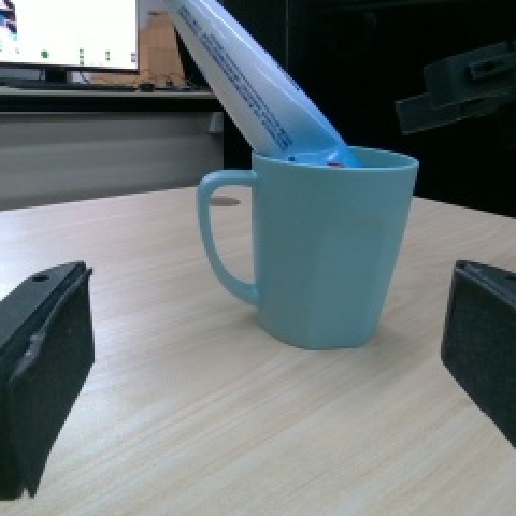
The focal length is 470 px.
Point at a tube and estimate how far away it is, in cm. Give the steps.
Position in the image: (289, 134)
Endpoints: (228, 111), (281, 66)
Size in pixels = √((281 - 228)² + (111 - 66)²) = 70 px
Physical size ≈ 3.6 cm
Distance from the camera = focal length × physical size / size in pixels = 470 × 3.6 / 70 = 24.2 cm
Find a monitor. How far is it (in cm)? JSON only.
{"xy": [52, 37], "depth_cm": 161.6}
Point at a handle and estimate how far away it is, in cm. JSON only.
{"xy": [222, 177], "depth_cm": 24.7}
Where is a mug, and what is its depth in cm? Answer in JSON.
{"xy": [330, 209], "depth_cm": 22.5}
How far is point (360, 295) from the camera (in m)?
0.250
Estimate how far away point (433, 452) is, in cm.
18.6
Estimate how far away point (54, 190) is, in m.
1.520
